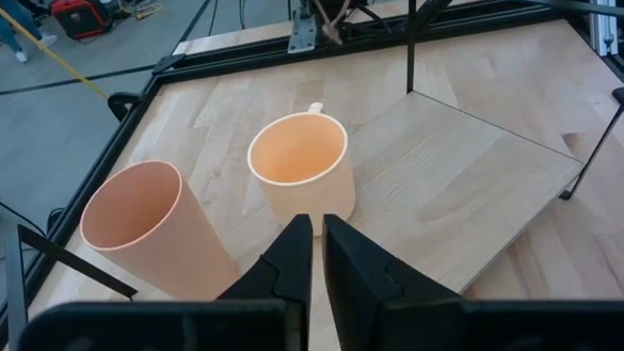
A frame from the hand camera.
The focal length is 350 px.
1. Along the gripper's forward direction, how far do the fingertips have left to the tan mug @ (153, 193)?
6.1 inches
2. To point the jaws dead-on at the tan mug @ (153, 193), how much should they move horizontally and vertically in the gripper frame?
Left 4.6 inches, then down 2.1 inches
